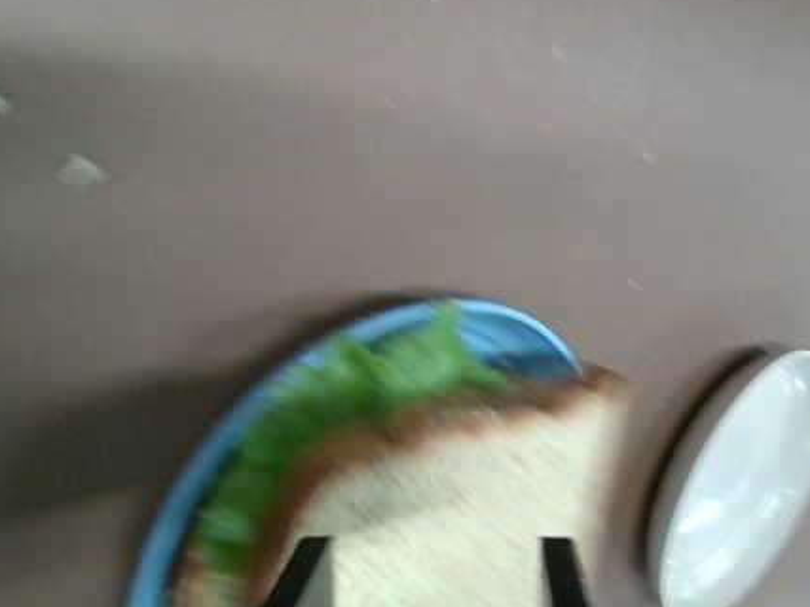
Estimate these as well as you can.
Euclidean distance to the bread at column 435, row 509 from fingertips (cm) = 7
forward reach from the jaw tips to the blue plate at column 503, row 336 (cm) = 14
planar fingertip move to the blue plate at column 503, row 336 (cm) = right by 2, up by 3
